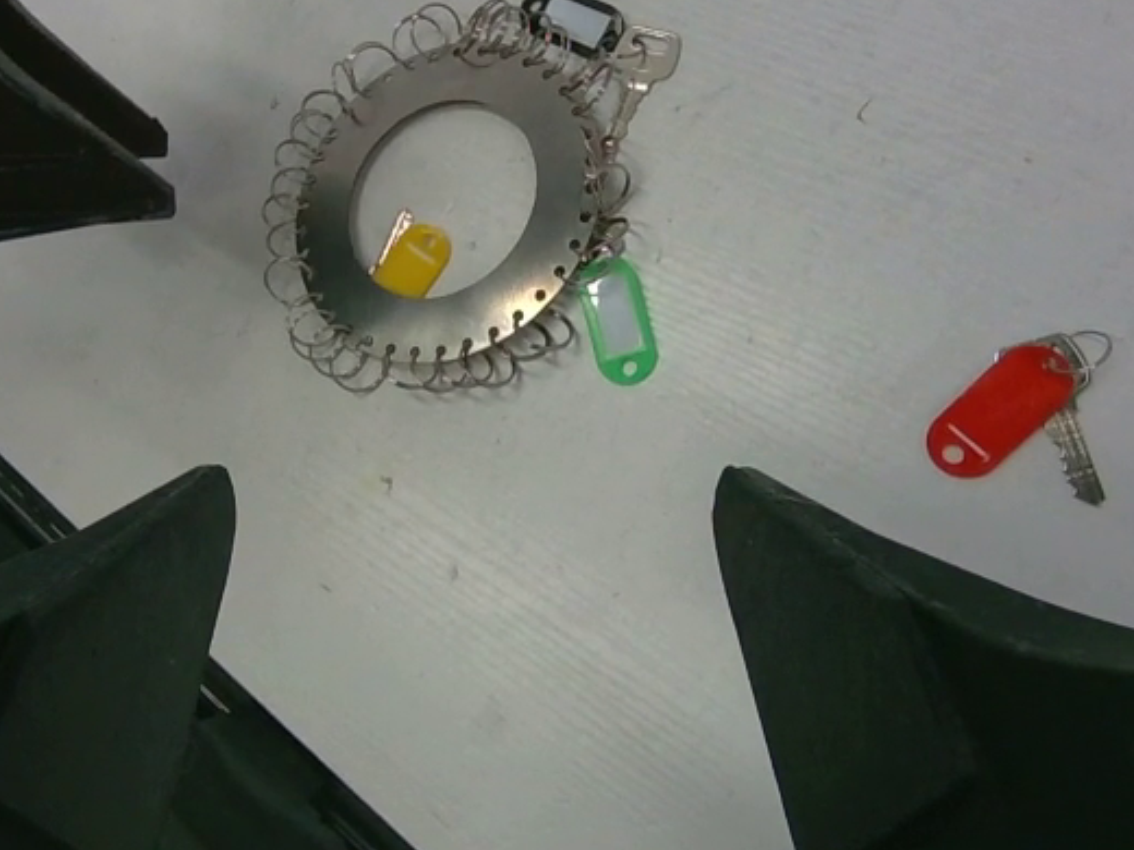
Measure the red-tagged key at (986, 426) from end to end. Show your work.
Actual span ≈ 4.9 cm
Edges: (944, 469), (1059, 354)
Span in pixels = sqrt((1059 - 944)^2 + (469 - 354)^2) = 163 px
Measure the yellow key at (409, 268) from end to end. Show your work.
Actual span ≈ 3.1 cm
Edges: (393, 291), (438, 230)
Span in pixels = sqrt((438 - 393)^2 + (291 - 230)^2) = 76 px
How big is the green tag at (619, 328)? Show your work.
Actual span ≈ 4.8 cm
Edges: (602, 259), (634, 384)
Span in pixels = sqrt((634 - 602)^2 + (384 - 259)^2) = 129 px
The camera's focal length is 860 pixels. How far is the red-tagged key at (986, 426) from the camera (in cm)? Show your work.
Distance = focal length * actual span / span in pixels = 860 * 4.9 / 163 = 25.9 cm
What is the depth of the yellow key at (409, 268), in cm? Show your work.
Distance = focal length * actual span / span in pixels = 860 * 3.1 / 76 = 35.1 cm
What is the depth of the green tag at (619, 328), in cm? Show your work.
Distance = focal length * actual span / span in pixels = 860 * 4.8 / 129 = 32.0 cm
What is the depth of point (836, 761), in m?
0.099
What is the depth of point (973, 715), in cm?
7.1
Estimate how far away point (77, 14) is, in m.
0.468
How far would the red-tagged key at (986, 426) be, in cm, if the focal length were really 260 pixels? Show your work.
Distance = focal length * actual span / span in pixels = 260 * 4.9 / 163 = 7.8 cm
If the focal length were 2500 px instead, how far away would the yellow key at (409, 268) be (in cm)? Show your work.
Distance = focal length * actual span / span in pixels = 2500 * 3.1 / 76 = 102.0 cm
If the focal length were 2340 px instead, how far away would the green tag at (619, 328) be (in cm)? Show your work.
Distance = focal length * actual span / span in pixels = 2340 * 4.8 / 129 = 87.1 cm
